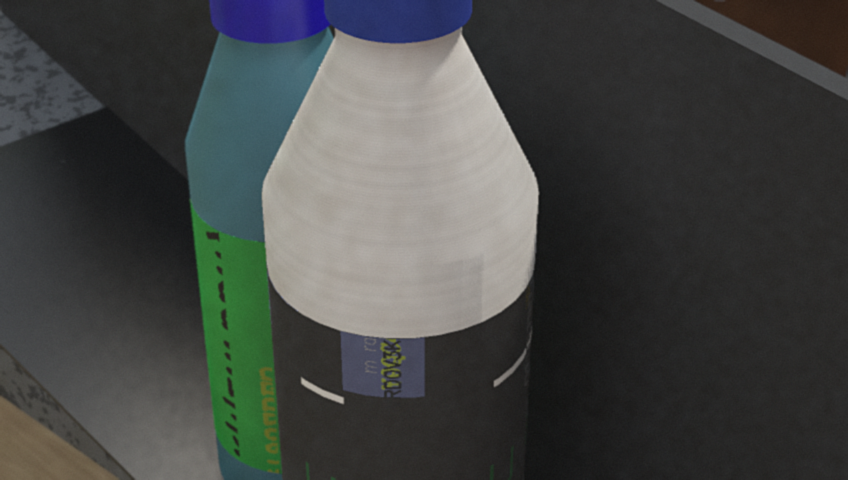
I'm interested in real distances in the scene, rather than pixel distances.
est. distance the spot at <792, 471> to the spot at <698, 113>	8.3 cm
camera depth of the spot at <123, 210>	55.5 cm
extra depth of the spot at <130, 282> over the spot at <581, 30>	17.7 cm
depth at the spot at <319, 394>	33.2 cm
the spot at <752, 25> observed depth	54.1 cm
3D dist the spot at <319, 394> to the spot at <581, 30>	10.1 cm
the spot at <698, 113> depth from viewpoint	31.8 cm
